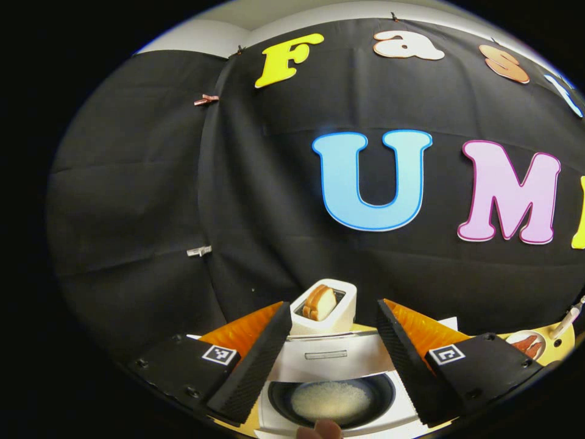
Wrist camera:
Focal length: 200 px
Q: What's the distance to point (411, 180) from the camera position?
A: ~397 mm
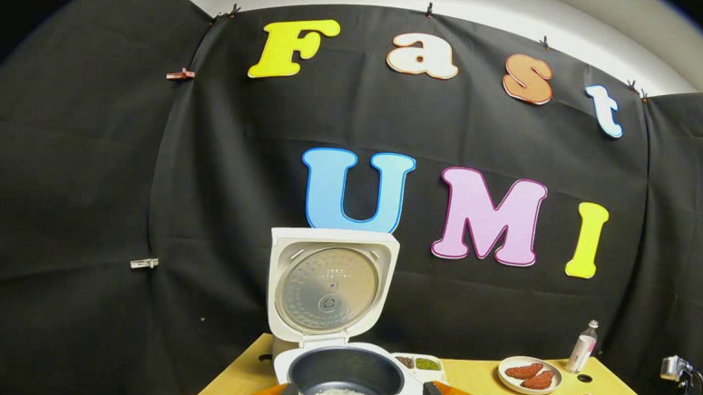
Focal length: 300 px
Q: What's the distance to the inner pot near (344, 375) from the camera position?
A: ~473 mm
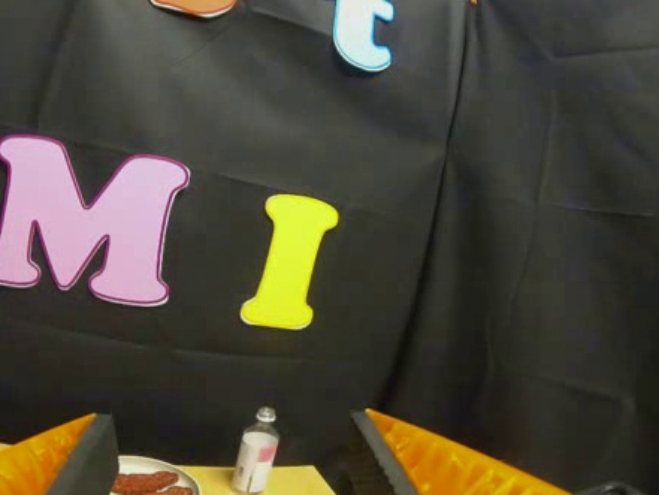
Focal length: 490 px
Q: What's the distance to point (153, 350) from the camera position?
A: ~841 mm
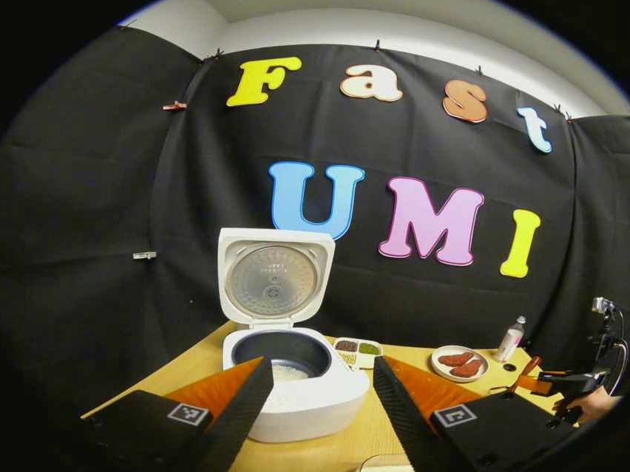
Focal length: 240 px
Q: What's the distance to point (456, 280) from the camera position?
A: ~712 mm
